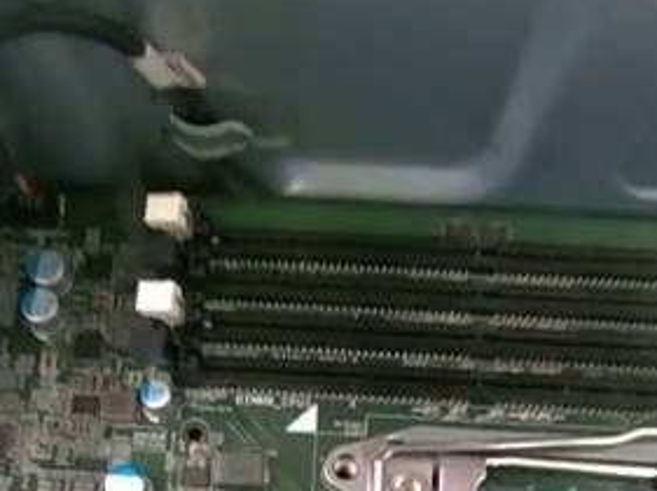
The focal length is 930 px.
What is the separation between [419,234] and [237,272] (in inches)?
1.67

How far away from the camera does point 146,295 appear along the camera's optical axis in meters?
0.186

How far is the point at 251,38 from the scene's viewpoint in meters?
0.175

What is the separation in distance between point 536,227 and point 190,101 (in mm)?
83

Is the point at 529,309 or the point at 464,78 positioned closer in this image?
the point at 464,78

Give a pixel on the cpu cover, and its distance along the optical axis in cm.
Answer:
(585, 485), 19.0 cm

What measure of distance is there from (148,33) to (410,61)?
0.159ft

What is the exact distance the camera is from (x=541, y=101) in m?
0.187

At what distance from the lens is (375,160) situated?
21.3cm

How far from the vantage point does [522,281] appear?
20.9cm

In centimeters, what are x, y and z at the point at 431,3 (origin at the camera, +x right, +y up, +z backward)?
(1.7, 4.0, -16.5)

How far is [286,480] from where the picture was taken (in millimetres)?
189

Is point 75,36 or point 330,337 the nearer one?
point 75,36

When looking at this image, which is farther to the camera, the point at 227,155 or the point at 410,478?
the point at 227,155

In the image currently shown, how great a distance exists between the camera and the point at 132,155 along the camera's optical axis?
20.5 cm

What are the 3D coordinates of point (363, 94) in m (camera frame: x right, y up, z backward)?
(0.007, 0.029, -0.190)

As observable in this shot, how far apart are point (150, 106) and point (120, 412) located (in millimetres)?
63

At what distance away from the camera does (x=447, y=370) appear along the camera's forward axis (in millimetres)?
200
